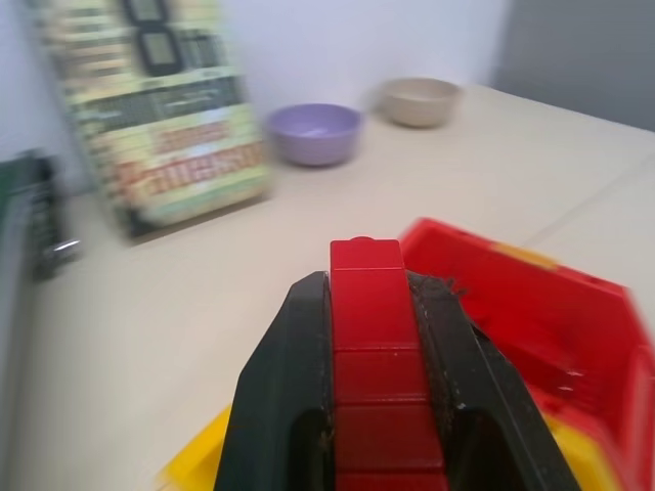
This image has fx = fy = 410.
how far apart pixel (205, 447) and the block at (370, 344)
Use centimetres. Return JSON.
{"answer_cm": 13.2}

Give me the range from the camera to the block at (370, 344). Use centimetres. Return JSON.
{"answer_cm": 7.2}

Pixel (205, 447) further away than pixel (315, 116)? Return JSON.
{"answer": false}

I need to know if pixel (309, 304) is closer than 12 cm to the camera. Return JSON.
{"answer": true}

How far would I have to move to get from pixel (309, 304) to pixel (315, 116) in a straight line? Use centimetres. Return JSON.
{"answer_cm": 57.5}

distance camera pixel (444, 392)
Use centimetres. Return JSON.
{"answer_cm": 6.0}

For this image, is pixel (385, 81) less than 200 cm away from the camera? Return JSON.
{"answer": true}

How far does the camera sit from pixel (520, 354)? Use centimetres. Return JSON.
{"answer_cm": 27.5}

